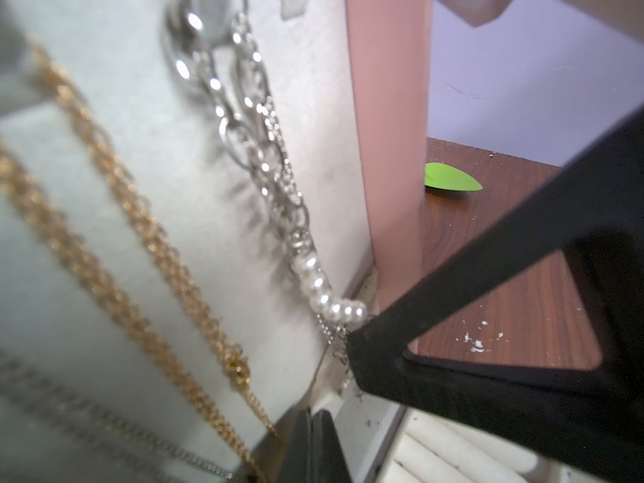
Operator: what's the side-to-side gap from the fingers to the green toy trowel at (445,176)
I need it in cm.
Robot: 19.5 cm right
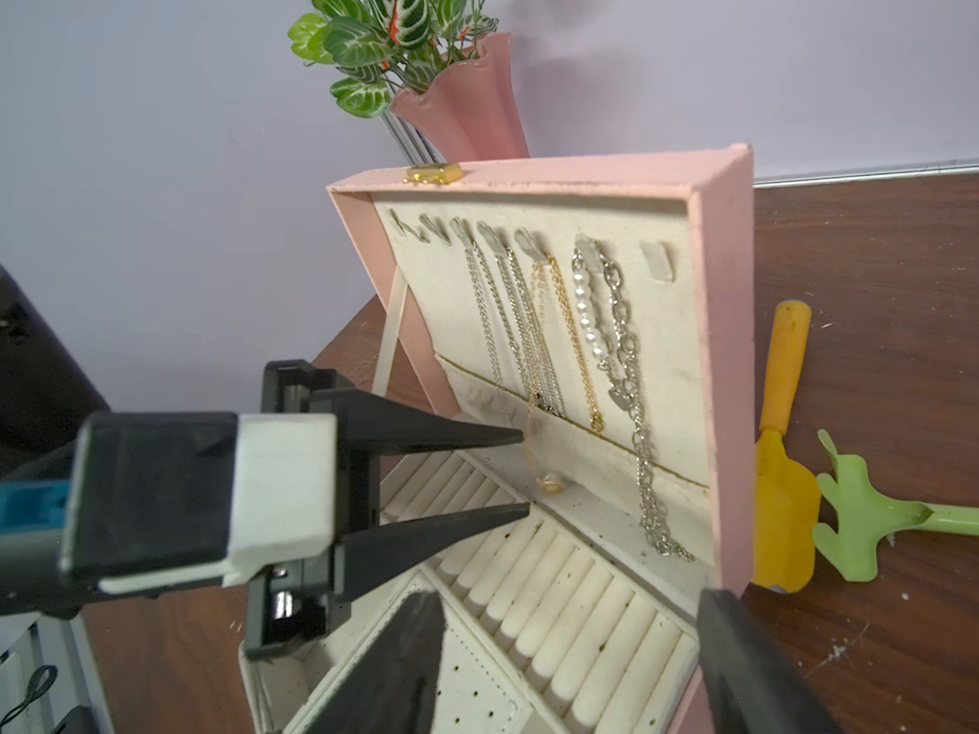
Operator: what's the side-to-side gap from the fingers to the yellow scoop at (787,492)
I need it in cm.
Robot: 14.4 cm right
